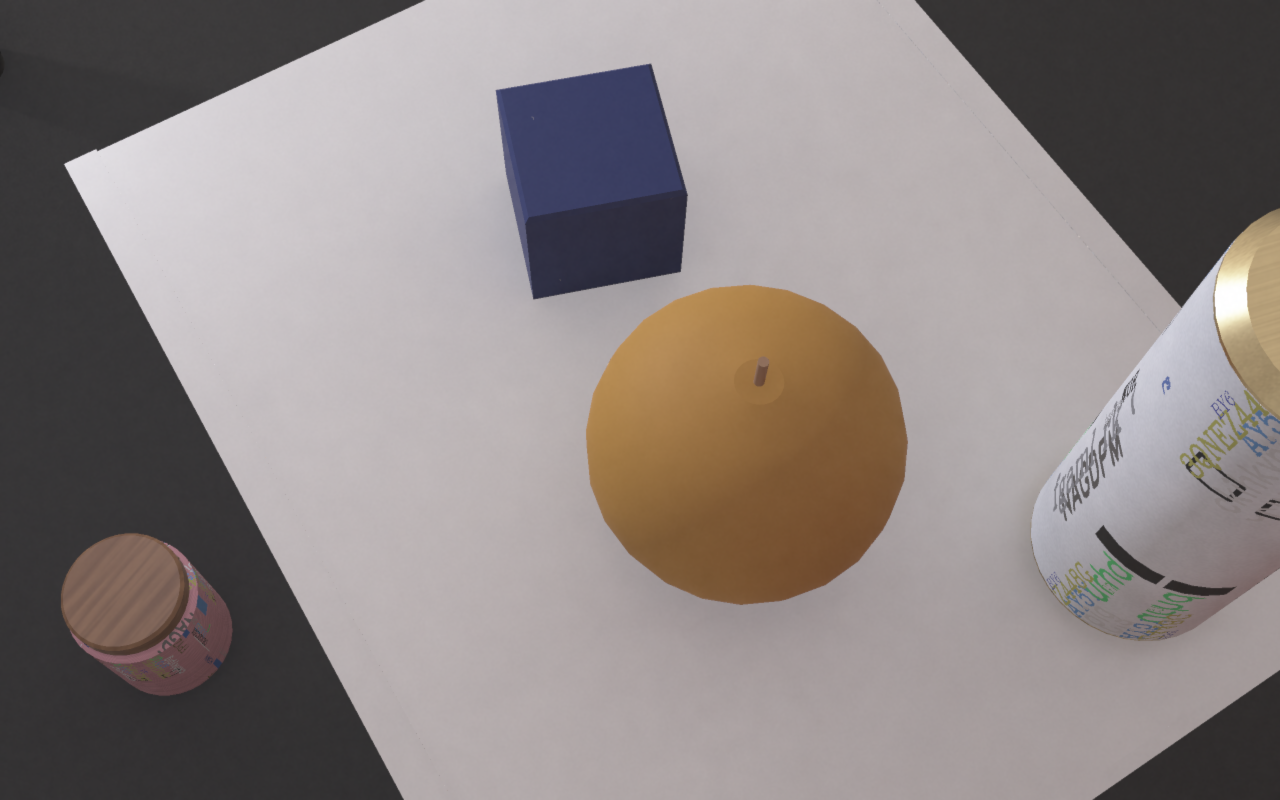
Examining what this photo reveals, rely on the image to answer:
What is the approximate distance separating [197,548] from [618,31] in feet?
2.071

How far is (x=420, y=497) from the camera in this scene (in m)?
0.379

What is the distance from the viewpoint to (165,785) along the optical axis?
2.934 feet

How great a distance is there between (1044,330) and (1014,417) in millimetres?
30

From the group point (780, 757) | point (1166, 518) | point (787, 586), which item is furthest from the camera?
point (780, 757)

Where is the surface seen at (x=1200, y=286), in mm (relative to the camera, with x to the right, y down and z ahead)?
(109, -22, 274)

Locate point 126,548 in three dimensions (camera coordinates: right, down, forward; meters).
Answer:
(-0.306, 0.089, 0.843)

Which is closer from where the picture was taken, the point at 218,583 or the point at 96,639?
the point at 96,639

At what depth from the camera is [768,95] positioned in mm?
435

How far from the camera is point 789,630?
36.6 centimetres

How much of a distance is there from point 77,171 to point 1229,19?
1.017 meters

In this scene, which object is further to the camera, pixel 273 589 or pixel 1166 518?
pixel 273 589

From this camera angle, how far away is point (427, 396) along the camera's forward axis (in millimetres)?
391

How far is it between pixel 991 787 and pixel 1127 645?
53mm

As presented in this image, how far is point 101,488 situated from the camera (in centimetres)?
97.6

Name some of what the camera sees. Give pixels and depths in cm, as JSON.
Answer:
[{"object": "block", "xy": [593, 180], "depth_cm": 37.0}]

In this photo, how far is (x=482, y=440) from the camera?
15.20 inches

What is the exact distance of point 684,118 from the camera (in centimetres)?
43.1
